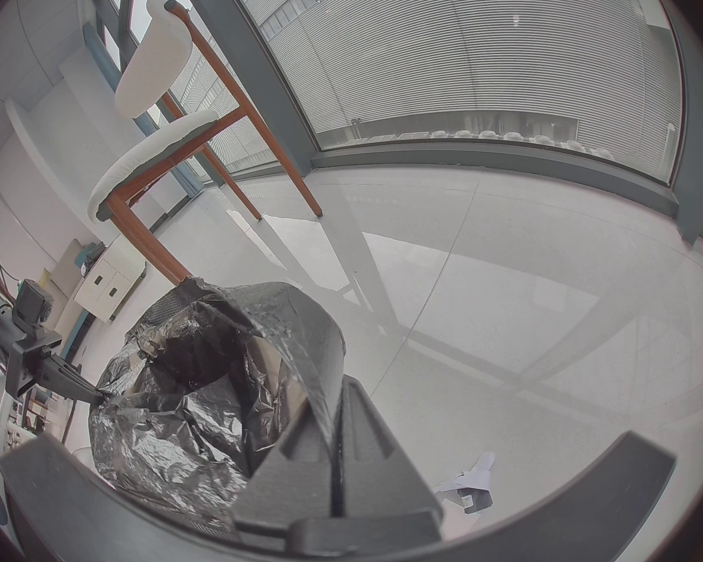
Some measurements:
**Question:** By what amount is the spot at pixel (373,109) deeper than the spot at pixel (456,291)?
**Answer:** 0.303 meters

**Question:** Report the depth value at the spot at pixel (524,270).
**Answer:** 0.327 meters

**Question:** Length of the straight line joining the spot at pixel (524,270) and the spot at pixel (444,107)?
**Answer:** 0.576 meters

**Question:** For this image, is the camera closer to the spot at pixel (444,107) or not, when compared with the spot at pixel (497,352)? (yes/no)
**Answer:** no

**Question:** Give me the range from the camera to the spot at pixel (503,346).
**Answer:** 0.276 meters

**Question:** depth from camera for the spot at pixel (318,86)
**Answer:** 0.663 meters

**Question:** Say how far the spot at pixel (503,346) is from the spot at pixel (497,352).
**Answer:** 0.014 meters

